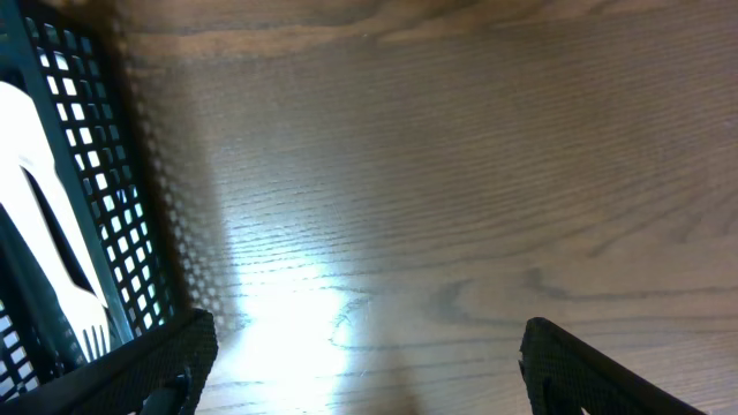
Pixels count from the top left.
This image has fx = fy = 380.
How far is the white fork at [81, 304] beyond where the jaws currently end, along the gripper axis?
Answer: about 13.2 cm
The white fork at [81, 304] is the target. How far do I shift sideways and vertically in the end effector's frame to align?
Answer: 19.8 cm left / 9.8 cm down
